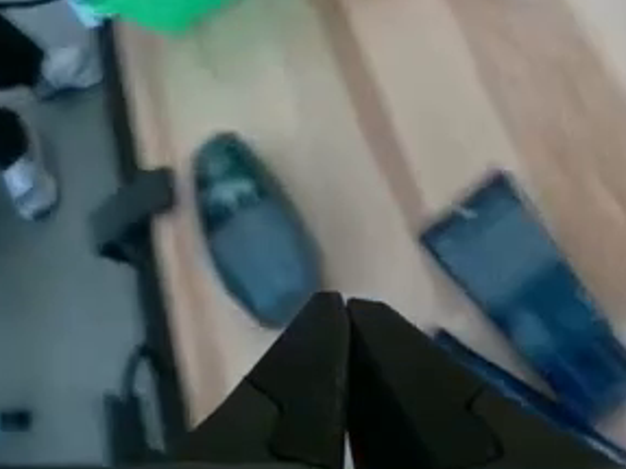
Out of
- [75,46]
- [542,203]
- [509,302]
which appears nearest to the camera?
[509,302]

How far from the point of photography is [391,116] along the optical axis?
0.330m

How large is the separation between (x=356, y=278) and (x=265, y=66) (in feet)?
0.429

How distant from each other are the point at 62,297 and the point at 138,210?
1.279 m

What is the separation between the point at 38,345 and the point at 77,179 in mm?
390

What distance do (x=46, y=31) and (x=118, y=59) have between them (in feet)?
4.827

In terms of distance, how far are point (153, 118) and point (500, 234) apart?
0.218 metres

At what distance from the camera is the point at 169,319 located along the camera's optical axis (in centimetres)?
36.2

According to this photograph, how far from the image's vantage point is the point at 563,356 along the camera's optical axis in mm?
246

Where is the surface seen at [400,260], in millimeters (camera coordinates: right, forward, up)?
(37, 310, -11)

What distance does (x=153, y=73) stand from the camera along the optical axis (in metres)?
0.415

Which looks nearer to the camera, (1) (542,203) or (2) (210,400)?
(1) (542,203)

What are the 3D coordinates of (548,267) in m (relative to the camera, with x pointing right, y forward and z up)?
(0.086, 0.264, -0.012)

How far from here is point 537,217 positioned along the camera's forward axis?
0.943 ft

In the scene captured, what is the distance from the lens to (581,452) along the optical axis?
0.063 metres

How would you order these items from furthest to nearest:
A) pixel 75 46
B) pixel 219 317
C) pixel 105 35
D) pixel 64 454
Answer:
pixel 75 46
pixel 64 454
pixel 105 35
pixel 219 317

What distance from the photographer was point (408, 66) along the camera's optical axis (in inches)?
13.09

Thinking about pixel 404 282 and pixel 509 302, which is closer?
pixel 509 302

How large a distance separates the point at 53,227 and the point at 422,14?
1.461 meters

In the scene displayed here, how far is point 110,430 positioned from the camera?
31.5cm

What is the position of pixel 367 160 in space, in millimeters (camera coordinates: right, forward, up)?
(25, 331, 35)

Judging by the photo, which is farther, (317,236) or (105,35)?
(105,35)

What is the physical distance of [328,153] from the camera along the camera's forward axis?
1.121ft
